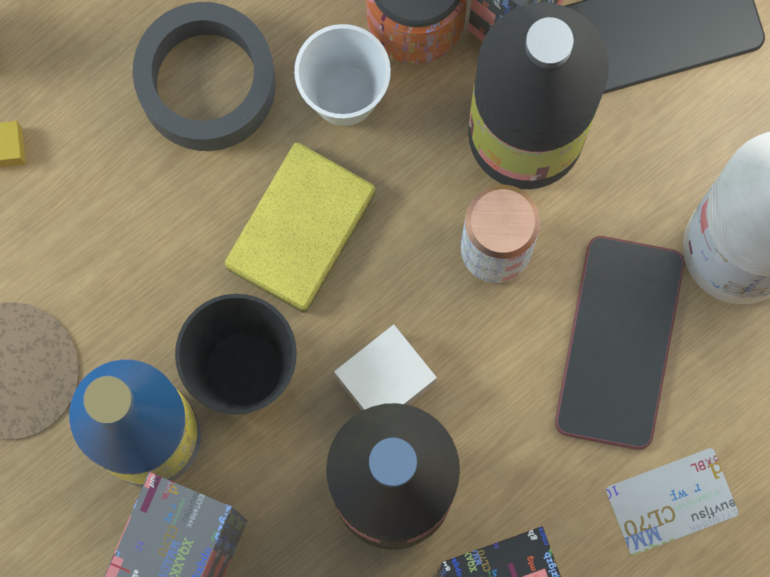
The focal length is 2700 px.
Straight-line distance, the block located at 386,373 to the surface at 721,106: 33 centimetres.
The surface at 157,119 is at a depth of 199 centimetres.
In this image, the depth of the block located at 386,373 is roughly 197 centimetres.
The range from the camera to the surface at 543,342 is 202 centimetres.
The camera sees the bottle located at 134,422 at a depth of 176 centimetres.
